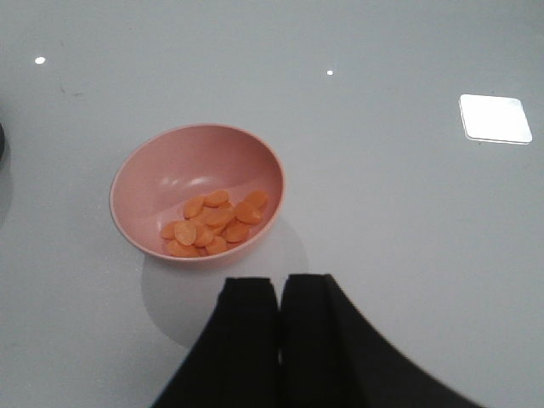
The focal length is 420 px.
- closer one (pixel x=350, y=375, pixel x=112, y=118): pixel x=350, y=375
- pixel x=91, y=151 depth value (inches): 17
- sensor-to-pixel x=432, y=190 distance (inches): 15
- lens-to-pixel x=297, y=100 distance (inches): 19
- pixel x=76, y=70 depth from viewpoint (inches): 20
